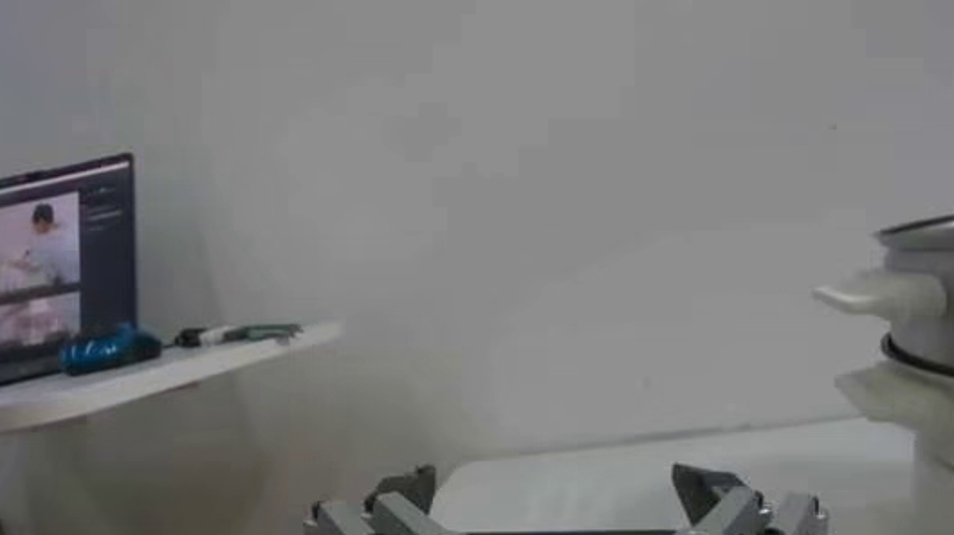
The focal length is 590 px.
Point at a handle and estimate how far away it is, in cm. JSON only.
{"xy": [898, 296], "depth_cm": 30.9}
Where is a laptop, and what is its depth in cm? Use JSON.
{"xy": [36, 226], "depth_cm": 74.8}
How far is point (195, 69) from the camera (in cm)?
77.6
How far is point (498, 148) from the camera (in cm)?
71.5
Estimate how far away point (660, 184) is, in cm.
68.6
